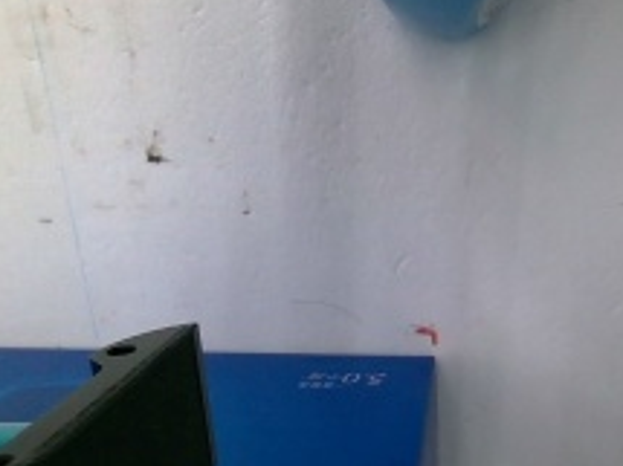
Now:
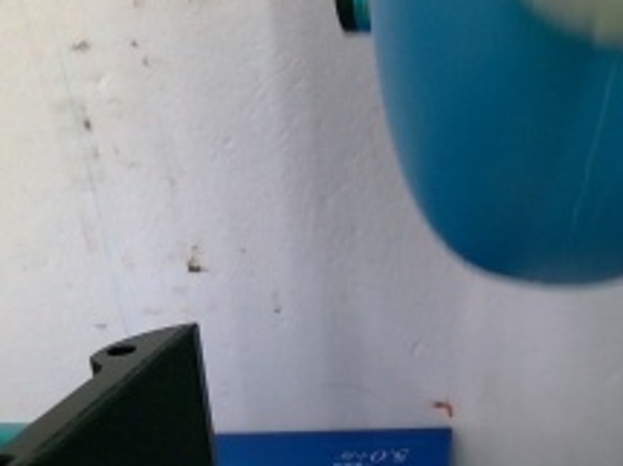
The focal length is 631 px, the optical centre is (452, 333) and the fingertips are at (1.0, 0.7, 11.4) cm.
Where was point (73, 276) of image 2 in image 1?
[15, 160]
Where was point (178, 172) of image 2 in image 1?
[139, 42]
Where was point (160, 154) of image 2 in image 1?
[120, 19]
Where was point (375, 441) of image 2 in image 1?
[349, 365]
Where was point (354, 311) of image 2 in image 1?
[333, 217]
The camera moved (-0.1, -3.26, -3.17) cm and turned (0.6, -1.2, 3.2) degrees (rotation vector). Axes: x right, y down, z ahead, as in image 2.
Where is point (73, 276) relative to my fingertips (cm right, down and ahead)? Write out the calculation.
Match in image 1: (15, 160)
Lens distortion: small
Without the rotation = (15, 160) rotated by (-0.6, 1.2, -3.2) degrees = (27, 193)
Shift in y = 193 - 276 = -83 px
Pixels from centre = 193 - 333 = -140 px
Depth = (focal length * move down - pixels from centre * move ahead) / shift = (631 * (-3.26) - (-140) * (-3.17)) / (-83) = (-2057.06 - 443.8) / (-83) = -2500.86 / (-83) = 30.1 cm
Right of the camera = (x - centre x) * depth / focal length = (73 - 452) * 30.1 / 631 = -18.1 cm
Down from the camera = (y - centre y) * depth / focal length = (276 - 333) * 30.1 / 631 = -2.7 cm
Offset = (right, down, depth) - fingertips = (-18.1, -2.7, 30.1) - (1.0, 0.7, 11.4) = (-19.1, -3.4, 18.7) cm
Between the fingers? no
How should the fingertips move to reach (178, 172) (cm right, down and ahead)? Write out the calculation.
Match in image 1: (139, 42)
Lens distortion: small
Without the rotation = (139, 42) rotated by (-0.6, 1.2, -3.2) degrees = (141, 70)
Shift in y = 70 - 172 = -102 px
Pixels from centre = 70 - 333 = -263 px
Depth = (focal length * move down - pixels from centre * move ahead) / shift = (631 * (-3.26) - (-263) * (-3.17)) / (-102) = (-2057.06 - 833.71) / (-102) = -2890.77 / (-102) = 28.3 cm
Right of the camera = (x - centre x) * depth / focal length = (178 - 452) * 28.3 / 631 = -12.3 cm
Down from the camera = (y - centre y) * depth / focal length = (172 - 333) * 28.3 / 631 = -7.2 cm
Offset = (right, down, depth) - fingertips = (-12.3, -7.2, 28.3) - (1.0, 0.7, 11.4) = (-13.3, -7.9, 16.9) cm
Between the fingers? no
